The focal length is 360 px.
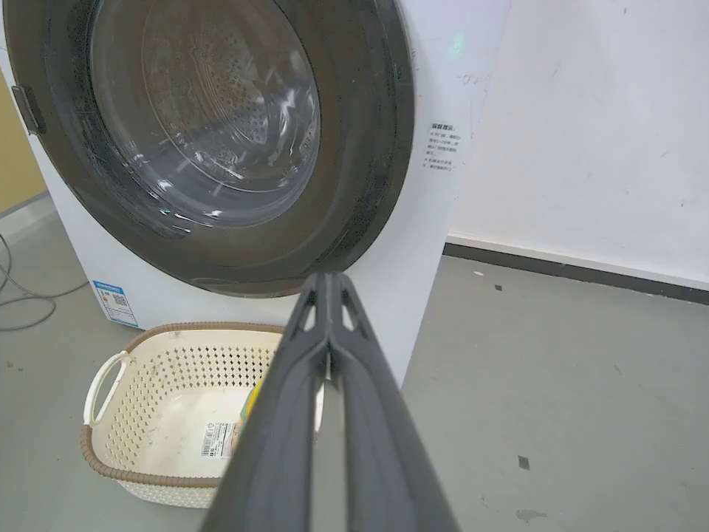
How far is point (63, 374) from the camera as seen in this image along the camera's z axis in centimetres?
63.3

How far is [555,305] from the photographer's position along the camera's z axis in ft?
3.048

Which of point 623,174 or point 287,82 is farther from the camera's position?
point 623,174

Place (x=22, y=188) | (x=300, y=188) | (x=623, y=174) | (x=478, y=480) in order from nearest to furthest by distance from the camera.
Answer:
(x=300, y=188) → (x=478, y=480) → (x=623, y=174) → (x=22, y=188)

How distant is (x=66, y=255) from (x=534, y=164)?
1.220 m

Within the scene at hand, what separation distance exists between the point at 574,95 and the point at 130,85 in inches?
32.20

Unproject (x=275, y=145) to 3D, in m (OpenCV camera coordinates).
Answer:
(-0.103, -0.155, 0.456)

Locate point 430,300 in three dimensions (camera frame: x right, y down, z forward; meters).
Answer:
(0.183, 0.083, 0.904)

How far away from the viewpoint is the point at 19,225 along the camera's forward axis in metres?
0.978

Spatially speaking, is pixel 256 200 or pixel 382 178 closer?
pixel 382 178

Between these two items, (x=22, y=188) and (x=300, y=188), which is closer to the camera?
(x=300, y=188)

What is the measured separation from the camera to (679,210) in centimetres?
86.5

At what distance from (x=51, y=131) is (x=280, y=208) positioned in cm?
31.7

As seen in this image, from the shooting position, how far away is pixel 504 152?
0.851 meters

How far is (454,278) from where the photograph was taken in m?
0.980

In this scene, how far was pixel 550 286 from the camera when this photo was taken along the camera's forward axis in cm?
99.1

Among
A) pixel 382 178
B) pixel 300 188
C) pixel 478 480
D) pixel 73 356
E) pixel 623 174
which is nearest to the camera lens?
pixel 382 178

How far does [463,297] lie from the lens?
0.924 m

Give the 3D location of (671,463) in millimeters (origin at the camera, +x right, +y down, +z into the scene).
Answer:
(534, 333, 627)

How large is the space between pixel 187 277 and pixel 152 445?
0.923ft

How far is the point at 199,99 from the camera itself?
44.1 centimetres

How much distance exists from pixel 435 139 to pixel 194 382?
1.820ft

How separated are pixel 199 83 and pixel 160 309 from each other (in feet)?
1.347
